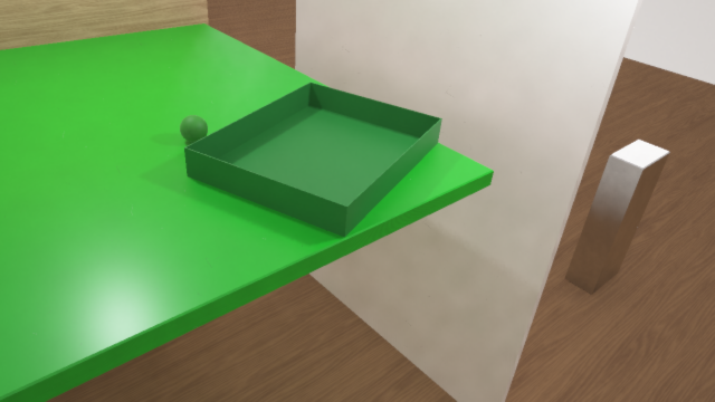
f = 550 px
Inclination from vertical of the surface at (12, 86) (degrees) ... 90
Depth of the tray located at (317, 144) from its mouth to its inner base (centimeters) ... 4.5
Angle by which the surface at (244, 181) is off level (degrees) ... 90
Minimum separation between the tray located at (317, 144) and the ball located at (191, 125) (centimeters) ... 4.5
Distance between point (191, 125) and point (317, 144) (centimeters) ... 19.9
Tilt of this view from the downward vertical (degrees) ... 57
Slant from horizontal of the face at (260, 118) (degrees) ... 90
